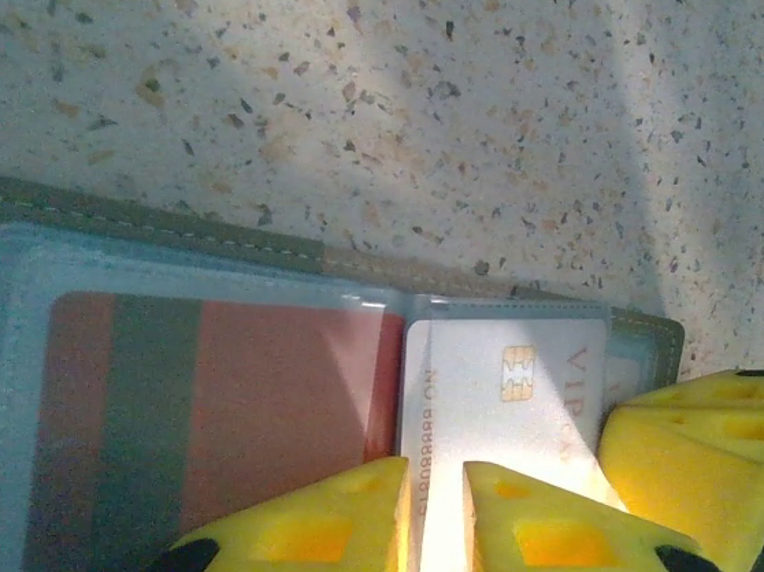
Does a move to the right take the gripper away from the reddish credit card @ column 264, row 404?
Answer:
Yep
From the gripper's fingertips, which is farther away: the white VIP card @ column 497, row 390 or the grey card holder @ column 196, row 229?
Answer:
The grey card holder
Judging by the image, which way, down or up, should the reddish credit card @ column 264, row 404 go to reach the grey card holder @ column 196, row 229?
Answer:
Up
